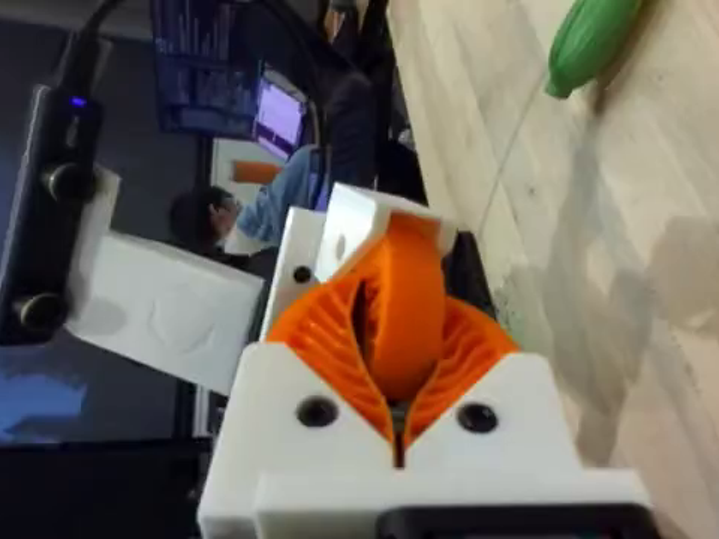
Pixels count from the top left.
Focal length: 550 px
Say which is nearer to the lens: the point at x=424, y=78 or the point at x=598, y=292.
When the point at x=424, y=78 and the point at x=598, y=292 are compared by distance to the camera, the closer is the point at x=598, y=292.
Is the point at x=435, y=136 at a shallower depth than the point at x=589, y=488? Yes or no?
No.
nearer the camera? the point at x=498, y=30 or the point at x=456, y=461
Checking the point at x=498, y=30 against the point at x=456, y=461, the one with less depth is the point at x=456, y=461.
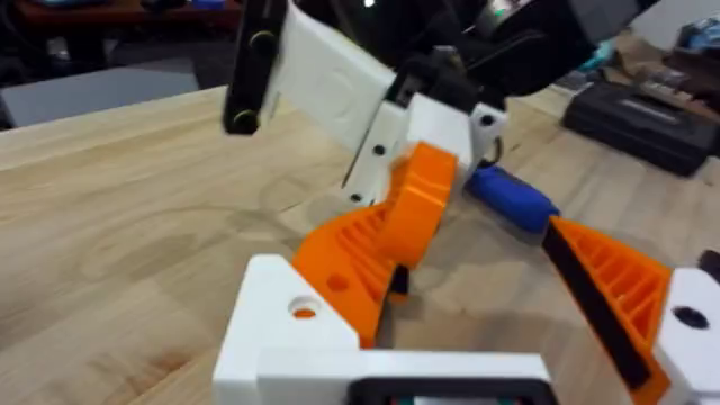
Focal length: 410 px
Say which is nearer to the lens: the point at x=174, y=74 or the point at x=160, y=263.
When the point at x=174, y=74 and the point at x=160, y=263 are compared by distance to the camera, the closer is the point at x=160, y=263.
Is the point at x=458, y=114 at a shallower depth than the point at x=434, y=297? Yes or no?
Yes.
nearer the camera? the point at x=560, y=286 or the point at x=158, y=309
Checking the point at x=560, y=286 against the point at x=158, y=309, the one with less depth is the point at x=158, y=309.
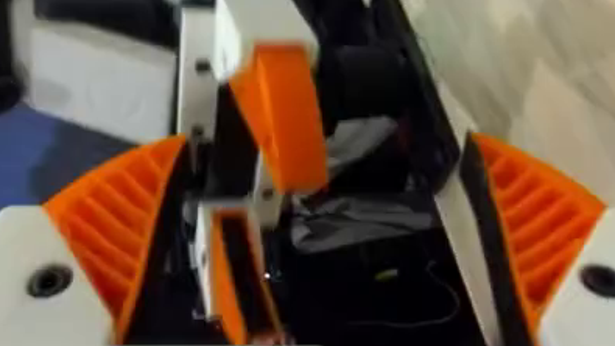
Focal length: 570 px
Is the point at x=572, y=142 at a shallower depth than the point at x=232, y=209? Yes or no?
Yes.
